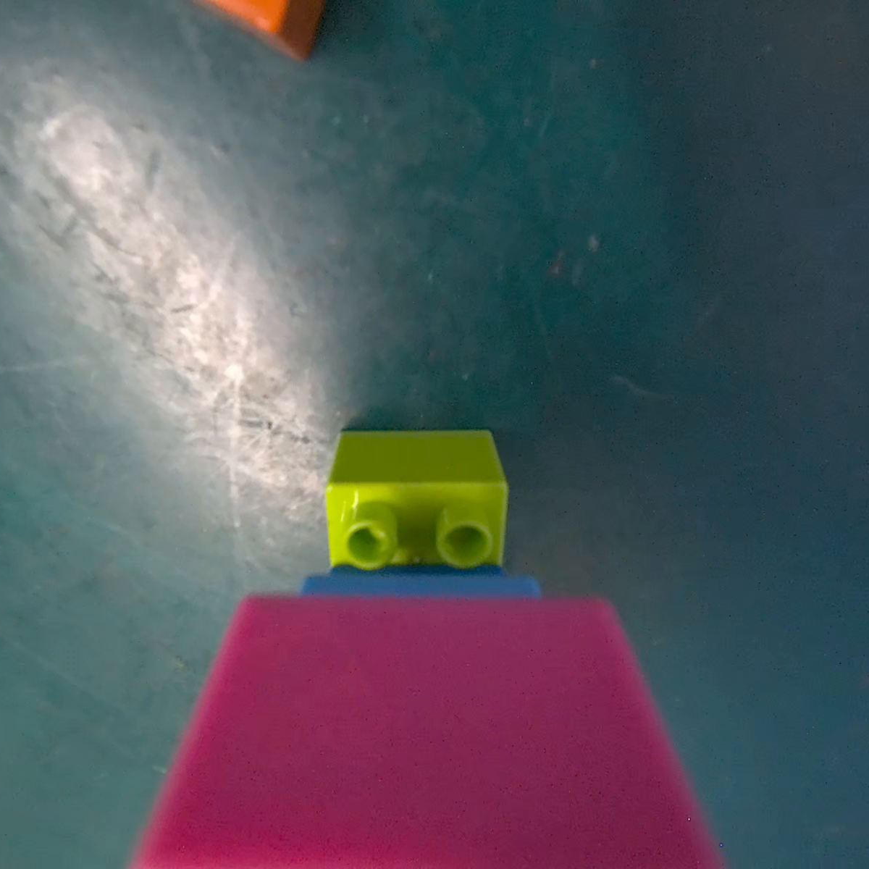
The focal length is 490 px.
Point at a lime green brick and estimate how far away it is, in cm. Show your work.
Pixel: (418, 487)
Edges: (326, 500), (506, 499)
Size in pixels = sqrt((506 - 326)^2 + (500 - 499)^2) = 180 px
Real size ≈ 3.1 cm
Depth = focal length * real size / size in pixels = 490 * 3.1 / 180 = 8.4 cm
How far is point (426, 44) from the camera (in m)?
0.075
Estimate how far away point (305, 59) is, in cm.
7.5
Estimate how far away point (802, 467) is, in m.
0.106
